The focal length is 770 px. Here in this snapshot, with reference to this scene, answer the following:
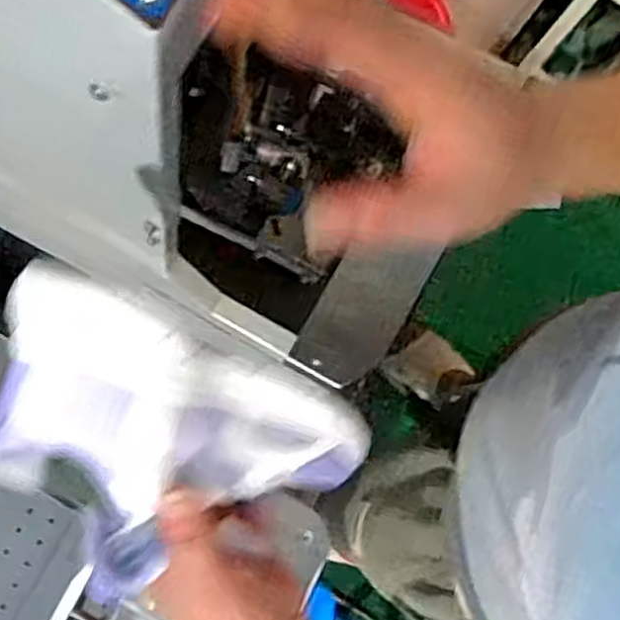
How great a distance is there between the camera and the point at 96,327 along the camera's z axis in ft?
1.218

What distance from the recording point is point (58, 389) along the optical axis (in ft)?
1.187

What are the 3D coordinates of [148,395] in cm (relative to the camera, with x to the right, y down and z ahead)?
(-8.5, 4.5, 38.6)

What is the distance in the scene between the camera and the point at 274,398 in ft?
1.421

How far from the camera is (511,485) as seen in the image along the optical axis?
468 millimetres

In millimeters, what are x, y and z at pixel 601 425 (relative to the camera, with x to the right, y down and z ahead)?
(115, 49, 343)

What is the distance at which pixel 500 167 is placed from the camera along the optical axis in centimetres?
37.5

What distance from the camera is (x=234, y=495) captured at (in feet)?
1.423

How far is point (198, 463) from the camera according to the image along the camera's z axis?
0.411 meters

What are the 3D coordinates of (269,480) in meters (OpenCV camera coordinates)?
(-0.026, 0.099, 0.440)

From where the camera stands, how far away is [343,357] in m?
0.765

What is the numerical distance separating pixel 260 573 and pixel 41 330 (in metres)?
0.197

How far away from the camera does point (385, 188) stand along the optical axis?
1.146 ft
